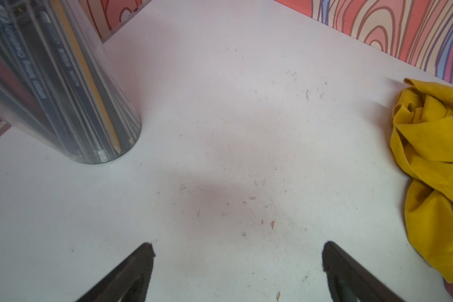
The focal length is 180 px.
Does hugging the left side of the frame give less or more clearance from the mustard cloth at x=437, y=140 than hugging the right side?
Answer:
more
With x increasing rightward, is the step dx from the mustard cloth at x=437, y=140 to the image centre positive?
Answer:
no
